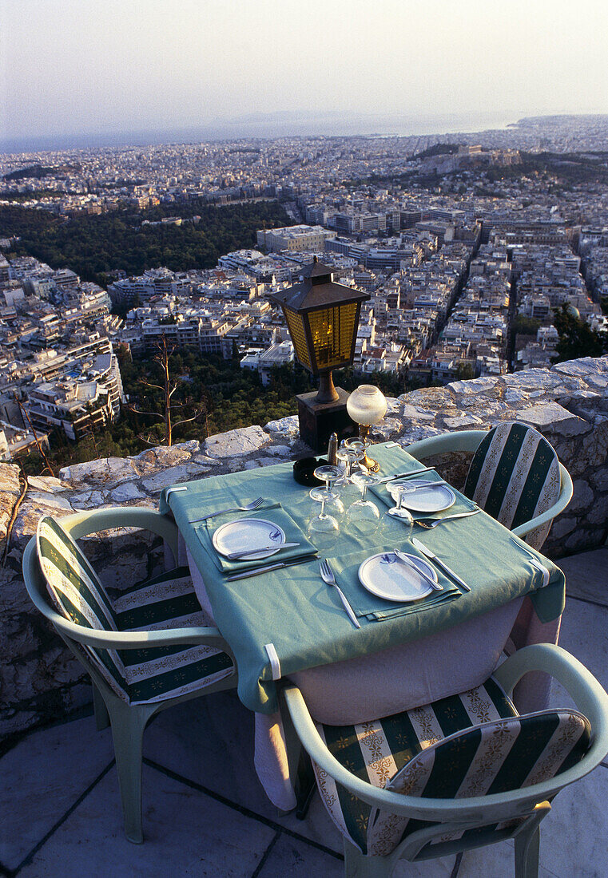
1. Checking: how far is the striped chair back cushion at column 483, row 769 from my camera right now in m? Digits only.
1.13
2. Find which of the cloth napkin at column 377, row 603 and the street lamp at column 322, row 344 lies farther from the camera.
street lamp
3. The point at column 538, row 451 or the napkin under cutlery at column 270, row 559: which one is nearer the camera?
napkin under cutlery at column 270, row 559
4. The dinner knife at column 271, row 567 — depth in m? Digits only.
1.60
